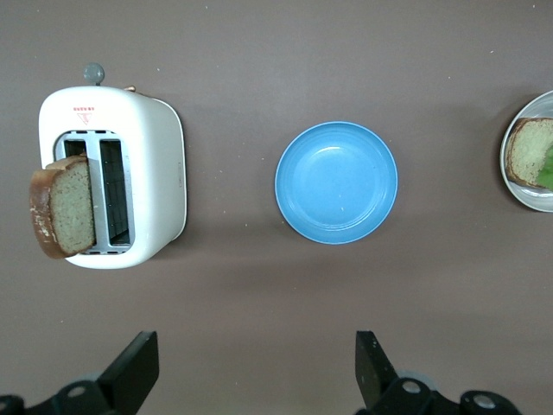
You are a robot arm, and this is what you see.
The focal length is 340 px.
Q: For the next grasp on the blue plate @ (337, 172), shift left or shift right?
A: Right
Q: How deep is the white toaster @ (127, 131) relative to the fingertips, in the gripper's pointing direction?
A: 9.2 inches
Q: From the wrist camera, does the white toaster show up left or right of the gripper?
A: Left
Q: Give the along-axis distance from the fingertip plane to the blue plate.
A: 15.6 inches
Q: Operator here: in the gripper camera, should I jog up or down to aim at the white toaster?
A: Up
